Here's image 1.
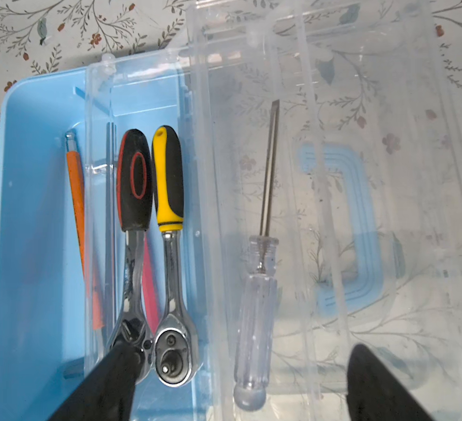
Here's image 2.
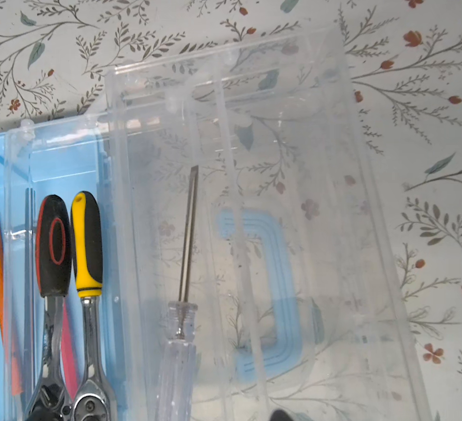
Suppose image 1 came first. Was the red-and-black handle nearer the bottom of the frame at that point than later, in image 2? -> no
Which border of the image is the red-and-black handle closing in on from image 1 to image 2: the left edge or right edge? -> left edge
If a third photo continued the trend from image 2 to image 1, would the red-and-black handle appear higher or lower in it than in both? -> higher
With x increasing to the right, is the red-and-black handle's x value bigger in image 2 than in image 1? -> no
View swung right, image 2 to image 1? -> no
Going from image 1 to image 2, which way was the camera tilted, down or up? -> up
